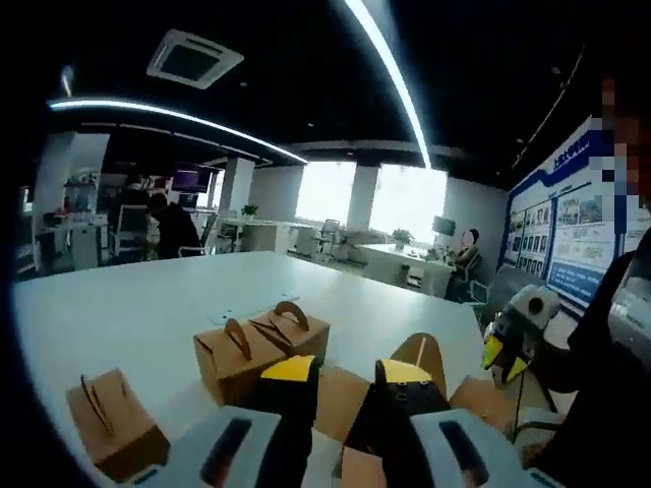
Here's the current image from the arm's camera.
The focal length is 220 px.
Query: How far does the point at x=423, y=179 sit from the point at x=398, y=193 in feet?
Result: The point at x=398, y=193 and the point at x=423, y=179 sit about 2.2 ft from each other.
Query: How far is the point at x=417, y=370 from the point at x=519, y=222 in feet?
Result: The point at x=417, y=370 and the point at x=519, y=222 sit about 13.2 ft from each other.
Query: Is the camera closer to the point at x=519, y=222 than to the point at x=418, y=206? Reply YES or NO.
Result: YES
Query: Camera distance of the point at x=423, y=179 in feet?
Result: The point at x=423, y=179 sits 13.7 ft from the camera.
